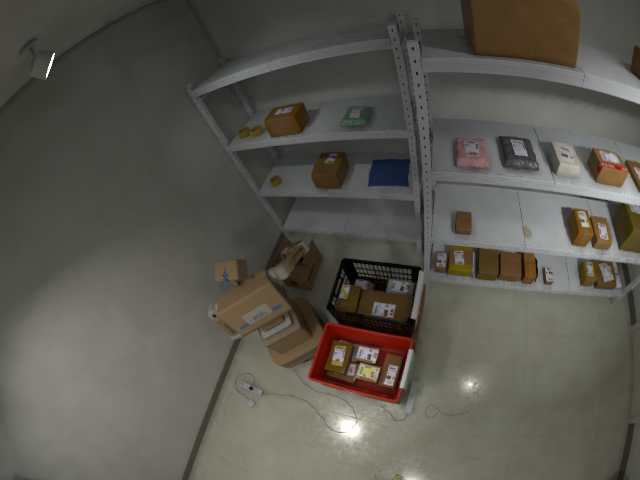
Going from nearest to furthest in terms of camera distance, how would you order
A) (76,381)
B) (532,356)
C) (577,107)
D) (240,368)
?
1. (76,381)
2. (577,107)
3. (532,356)
4. (240,368)

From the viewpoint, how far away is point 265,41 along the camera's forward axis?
164.6 centimetres

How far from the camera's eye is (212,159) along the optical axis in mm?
2006

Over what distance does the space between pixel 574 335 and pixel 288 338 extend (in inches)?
95.64

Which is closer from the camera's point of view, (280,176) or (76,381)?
(76,381)

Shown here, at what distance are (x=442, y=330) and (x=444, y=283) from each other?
42.9cm

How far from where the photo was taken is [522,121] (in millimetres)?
1483

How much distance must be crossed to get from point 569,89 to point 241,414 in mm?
3718

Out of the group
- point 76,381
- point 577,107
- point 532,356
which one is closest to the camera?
point 76,381

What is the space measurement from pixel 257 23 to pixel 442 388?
3087mm

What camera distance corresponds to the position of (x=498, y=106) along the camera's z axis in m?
1.488

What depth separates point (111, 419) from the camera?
118.1 cm

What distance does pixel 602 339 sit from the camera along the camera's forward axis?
4.216 feet

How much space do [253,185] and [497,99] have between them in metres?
2.153

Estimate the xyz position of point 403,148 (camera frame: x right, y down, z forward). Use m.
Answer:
(0.722, -0.791, 2.165)

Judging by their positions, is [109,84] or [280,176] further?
[280,176]

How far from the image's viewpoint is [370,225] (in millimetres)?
2525

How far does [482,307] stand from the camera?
1937 millimetres

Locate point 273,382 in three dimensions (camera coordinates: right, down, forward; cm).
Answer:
(-41.4, 126.8, 214.8)

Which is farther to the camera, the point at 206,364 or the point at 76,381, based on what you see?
the point at 206,364

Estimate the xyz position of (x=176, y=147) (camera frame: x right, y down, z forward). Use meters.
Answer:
(-1.031, -0.665, 1.673)

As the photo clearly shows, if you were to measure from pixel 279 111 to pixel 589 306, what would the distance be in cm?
309.4

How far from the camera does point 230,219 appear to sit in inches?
89.83
